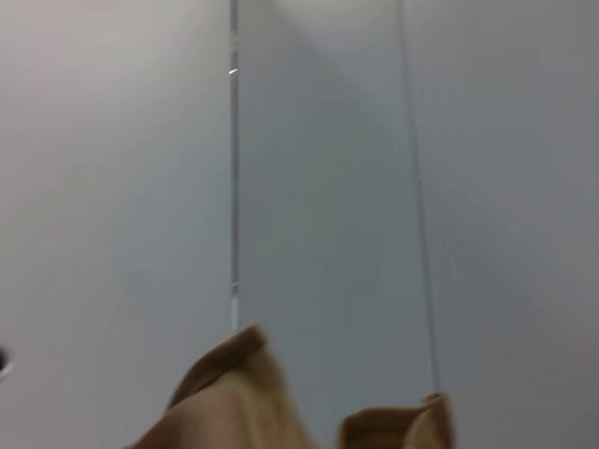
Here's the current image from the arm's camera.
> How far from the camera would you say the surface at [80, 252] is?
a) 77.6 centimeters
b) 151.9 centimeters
a
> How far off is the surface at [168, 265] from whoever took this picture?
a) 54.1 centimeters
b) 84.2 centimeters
b
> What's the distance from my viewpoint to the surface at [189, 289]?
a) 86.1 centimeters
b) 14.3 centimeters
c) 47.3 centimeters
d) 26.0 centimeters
a
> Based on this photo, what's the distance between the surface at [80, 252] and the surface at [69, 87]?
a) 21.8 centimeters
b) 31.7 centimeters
a
